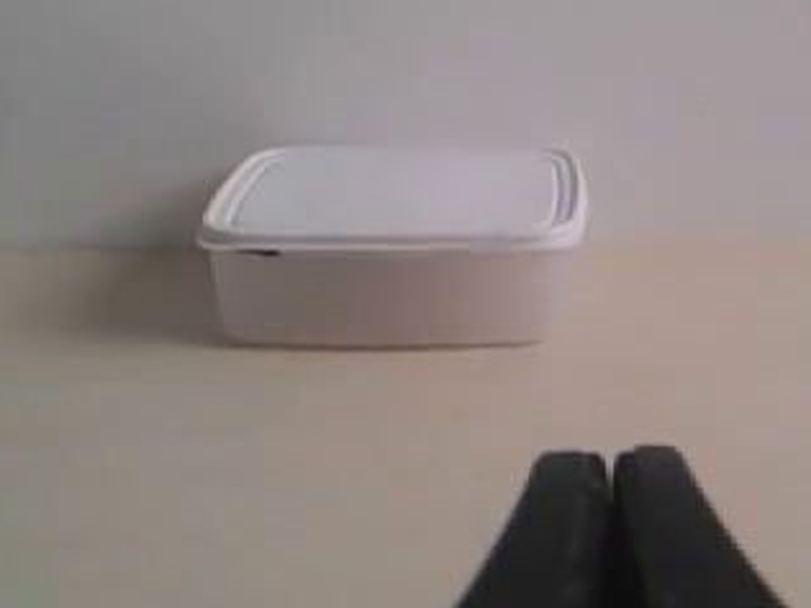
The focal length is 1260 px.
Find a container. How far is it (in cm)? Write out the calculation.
Position in the image: (391, 250)
Edge pixels: (201, 247), (576, 247)
Apparent size = 576 - 201 = 375 px
Real size ≈ 17.7 cm
Distance = focal length · real size / apparent size = 1260 · 17.7 / 375 = 59.5 cm
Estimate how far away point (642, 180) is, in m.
0.731
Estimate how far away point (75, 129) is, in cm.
71.1
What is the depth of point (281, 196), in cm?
64.6
